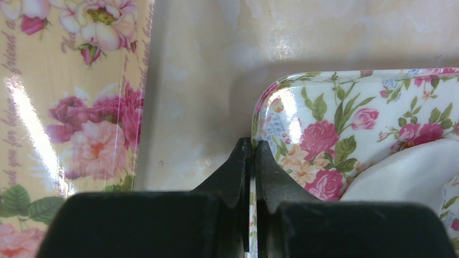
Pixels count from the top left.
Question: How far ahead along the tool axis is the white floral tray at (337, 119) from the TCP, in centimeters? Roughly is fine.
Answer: 2 centimeters.

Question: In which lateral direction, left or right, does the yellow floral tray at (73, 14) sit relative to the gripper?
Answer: Left.

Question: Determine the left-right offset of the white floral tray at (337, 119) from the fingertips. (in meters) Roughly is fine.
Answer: Right: 0.05 meters.

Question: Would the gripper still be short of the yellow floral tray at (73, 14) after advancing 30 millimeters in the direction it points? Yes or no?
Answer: No.

